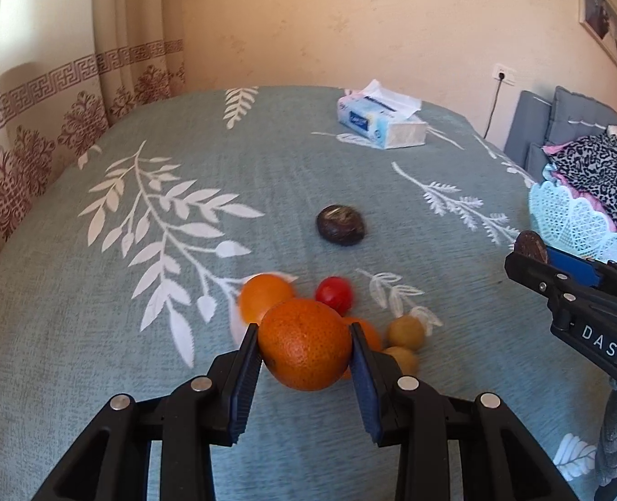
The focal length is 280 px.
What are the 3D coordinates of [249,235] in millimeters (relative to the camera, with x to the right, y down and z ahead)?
(-50, -13, 236)

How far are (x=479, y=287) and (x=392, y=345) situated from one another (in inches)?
4.51

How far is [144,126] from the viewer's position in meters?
0.402

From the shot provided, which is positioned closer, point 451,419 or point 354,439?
point 451,419

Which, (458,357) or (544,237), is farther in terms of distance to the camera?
(544,237)

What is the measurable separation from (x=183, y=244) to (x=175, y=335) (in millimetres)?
87

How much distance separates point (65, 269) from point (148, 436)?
21.9 cm

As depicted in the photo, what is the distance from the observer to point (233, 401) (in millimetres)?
69

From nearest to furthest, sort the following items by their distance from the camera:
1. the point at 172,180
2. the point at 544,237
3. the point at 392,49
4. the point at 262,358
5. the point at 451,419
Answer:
1. the point at 451,419
2. the point at 262,358
3. the point at 544,237
4. the point at 172,180
5. the point at 392,49

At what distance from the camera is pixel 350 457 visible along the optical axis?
118mm

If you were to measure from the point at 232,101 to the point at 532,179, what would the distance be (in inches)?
22.52

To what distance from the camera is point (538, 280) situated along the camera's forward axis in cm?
13.4

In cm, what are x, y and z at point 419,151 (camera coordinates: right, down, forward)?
(16.7, -15.0, 38.1)

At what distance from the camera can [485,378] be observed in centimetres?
15.1

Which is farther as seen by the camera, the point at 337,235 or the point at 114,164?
the point at 114,164

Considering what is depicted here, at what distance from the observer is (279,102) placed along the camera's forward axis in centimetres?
45.7

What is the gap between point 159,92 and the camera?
616mm

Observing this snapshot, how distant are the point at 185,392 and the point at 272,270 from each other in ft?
0.480

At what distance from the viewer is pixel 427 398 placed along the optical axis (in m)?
0.065

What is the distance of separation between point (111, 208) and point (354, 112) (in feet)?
1.186

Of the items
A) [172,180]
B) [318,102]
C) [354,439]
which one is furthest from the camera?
[318,102]

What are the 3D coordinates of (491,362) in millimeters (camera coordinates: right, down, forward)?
(134, 80, 160)

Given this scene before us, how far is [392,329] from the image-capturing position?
6.43 inches
